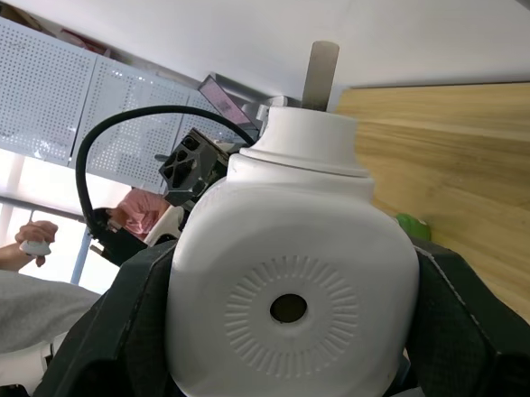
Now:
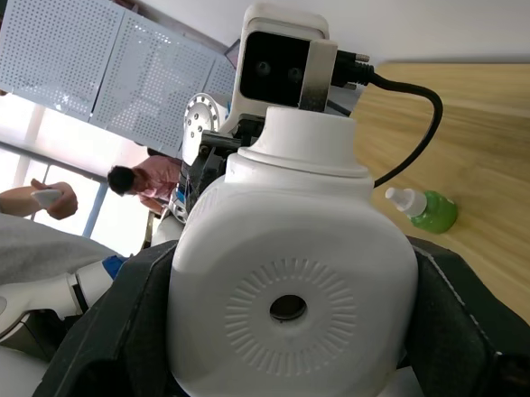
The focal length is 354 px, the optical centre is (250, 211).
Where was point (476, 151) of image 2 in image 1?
[440, 170]
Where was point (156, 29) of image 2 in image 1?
[129, 71]
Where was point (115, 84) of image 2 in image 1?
[92, 127]
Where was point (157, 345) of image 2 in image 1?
on the gripper
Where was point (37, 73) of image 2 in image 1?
[13, 123]
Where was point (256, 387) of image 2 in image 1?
moved
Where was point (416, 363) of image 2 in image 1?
on the gripper
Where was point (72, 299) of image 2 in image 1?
[44, 362]
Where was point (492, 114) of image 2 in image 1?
[451, 133]
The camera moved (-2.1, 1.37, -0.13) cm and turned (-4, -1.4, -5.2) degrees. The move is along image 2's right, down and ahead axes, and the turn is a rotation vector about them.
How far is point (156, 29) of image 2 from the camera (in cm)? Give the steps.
Match in image 1: (129, 71)
Lens distortion: small
Corrected for the turn = (129, 71) rotated by (4, 1.4, 5.2) degrees = (149, 32)
Shift in x = 149 - 156 = -7 px, too small to triangulate
Estimated depth: about 114.7 cm
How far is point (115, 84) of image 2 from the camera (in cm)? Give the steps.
Match in image 1: (92, 127)
Lens distortion: small
Corrected for the turn = (92, 127) rotated by (4, 1.4, 5.2) degrees = (109, 88)
Shift in x = 109 - 115 = -6 px, too small to triangulate
Estimated depth: about 119.8 cm
